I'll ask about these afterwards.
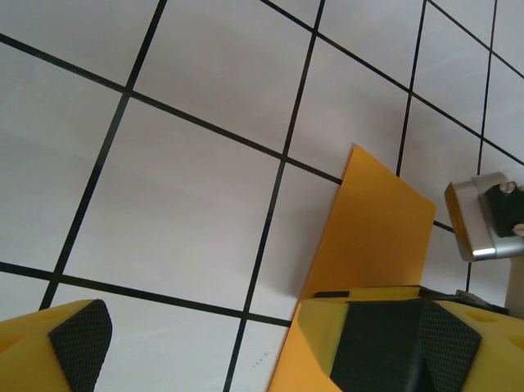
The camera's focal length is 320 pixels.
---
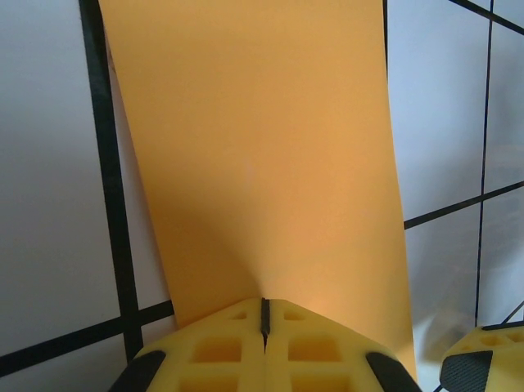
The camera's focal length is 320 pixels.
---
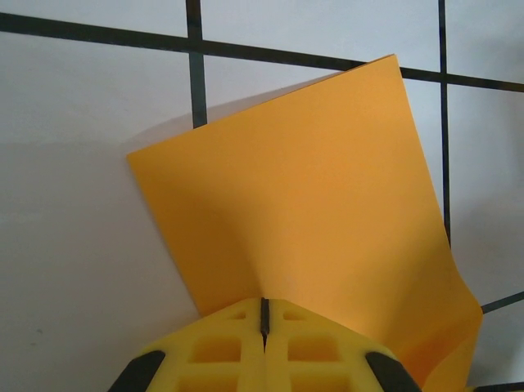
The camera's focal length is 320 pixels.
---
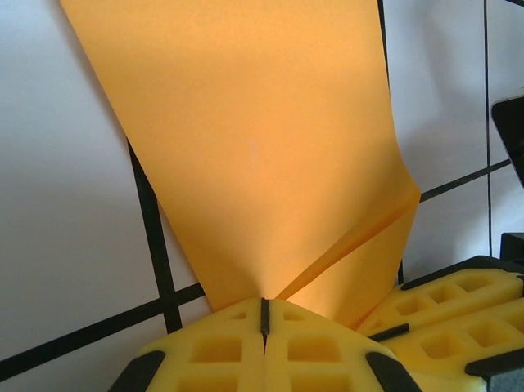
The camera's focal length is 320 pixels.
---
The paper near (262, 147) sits 3.7 inches from the camera.
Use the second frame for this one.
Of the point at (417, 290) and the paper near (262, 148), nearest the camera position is the paper near (262, 148).
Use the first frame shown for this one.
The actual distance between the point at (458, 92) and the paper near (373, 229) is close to 6.7 inches.
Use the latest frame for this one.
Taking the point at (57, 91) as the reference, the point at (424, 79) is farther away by 3.2 inches.
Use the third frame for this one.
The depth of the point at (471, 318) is 5.4 inches.
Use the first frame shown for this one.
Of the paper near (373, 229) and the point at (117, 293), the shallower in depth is the point at (117, 293).
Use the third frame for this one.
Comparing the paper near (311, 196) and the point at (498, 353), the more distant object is the point at (498, 353).
